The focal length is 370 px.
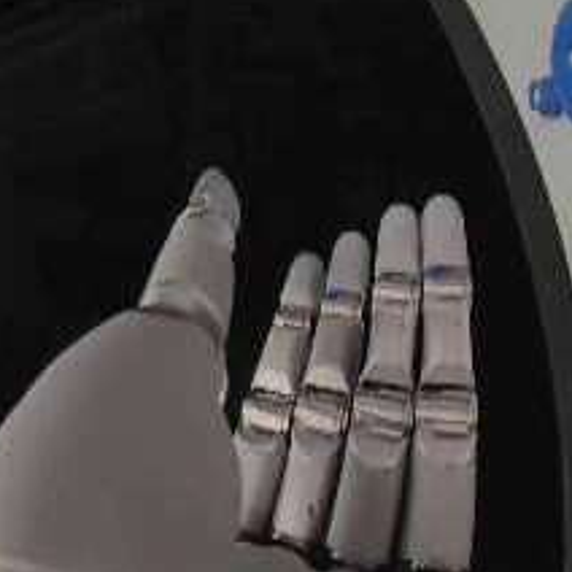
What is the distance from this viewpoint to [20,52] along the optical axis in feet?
3.302

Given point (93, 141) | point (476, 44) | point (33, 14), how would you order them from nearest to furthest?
point (476, 44), point (93, 141), point (33, 14)

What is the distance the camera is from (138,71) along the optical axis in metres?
0.905

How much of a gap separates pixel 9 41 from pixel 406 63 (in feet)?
4.600

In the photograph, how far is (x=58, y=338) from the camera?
65.7 centimetres

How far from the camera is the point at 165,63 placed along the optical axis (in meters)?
0.908

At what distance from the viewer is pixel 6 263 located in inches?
28.42

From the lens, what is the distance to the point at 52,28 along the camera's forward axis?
1031 millimetres

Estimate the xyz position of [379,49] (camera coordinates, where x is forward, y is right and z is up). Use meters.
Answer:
(0.881, 0.257, 0.481)

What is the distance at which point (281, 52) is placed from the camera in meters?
0.893

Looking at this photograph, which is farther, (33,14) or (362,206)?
(33,14)

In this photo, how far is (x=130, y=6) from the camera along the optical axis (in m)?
1.016

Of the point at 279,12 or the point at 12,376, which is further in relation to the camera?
the point at 279,12

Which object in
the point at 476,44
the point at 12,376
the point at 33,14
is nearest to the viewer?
the point at 476,44

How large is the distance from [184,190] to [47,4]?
1.075 meters

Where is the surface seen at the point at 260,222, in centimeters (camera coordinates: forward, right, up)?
(73.3, -5.0, 10.3)

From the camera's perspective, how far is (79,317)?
67.5 centimetres

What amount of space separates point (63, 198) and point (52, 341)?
1.001 ft

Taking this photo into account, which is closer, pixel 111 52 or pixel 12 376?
pixel 12 376

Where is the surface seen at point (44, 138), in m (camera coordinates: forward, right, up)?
(0.849, -0.660, 0.356)

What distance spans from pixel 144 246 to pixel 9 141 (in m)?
0.616

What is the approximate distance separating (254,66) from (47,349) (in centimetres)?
74.3

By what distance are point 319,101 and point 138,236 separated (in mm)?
484
